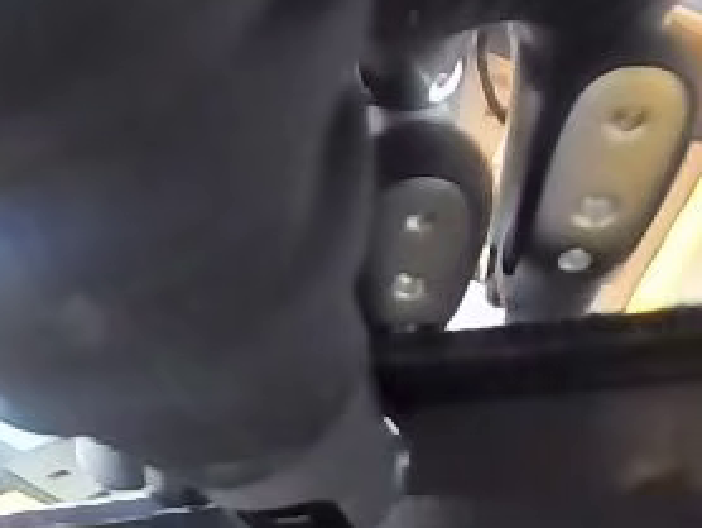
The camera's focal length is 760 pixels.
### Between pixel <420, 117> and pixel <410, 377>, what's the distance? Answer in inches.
Approx. 1.2 in

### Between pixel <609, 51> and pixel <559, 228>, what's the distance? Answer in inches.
Approx. 0.9 in

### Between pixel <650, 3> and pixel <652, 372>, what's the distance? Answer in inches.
Approx. 1.7 in

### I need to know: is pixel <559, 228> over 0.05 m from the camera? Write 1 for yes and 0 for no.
1

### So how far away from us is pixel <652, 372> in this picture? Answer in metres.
Approx. 0.091 m

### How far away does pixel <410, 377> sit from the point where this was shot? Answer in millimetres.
Approx. 94 mm

